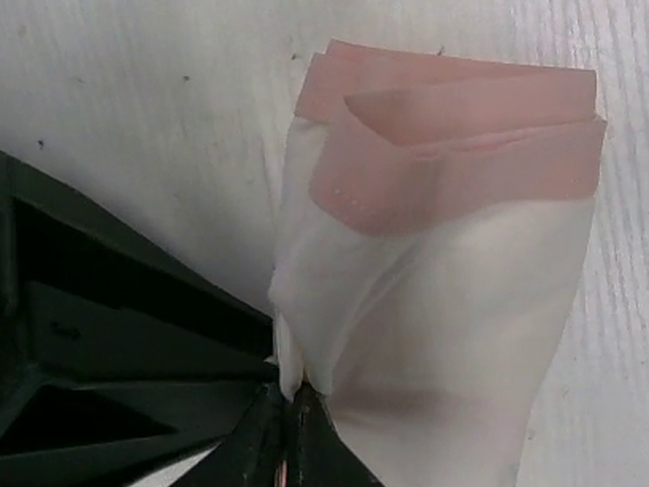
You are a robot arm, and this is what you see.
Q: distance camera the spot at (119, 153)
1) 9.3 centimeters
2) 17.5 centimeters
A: 2
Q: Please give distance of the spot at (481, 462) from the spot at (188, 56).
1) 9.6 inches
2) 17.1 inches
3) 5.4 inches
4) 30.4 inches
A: 3
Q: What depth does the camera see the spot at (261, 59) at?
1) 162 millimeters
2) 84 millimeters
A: 1
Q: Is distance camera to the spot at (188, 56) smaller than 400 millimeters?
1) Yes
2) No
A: 1
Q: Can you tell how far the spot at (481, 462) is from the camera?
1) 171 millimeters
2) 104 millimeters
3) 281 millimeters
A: 1
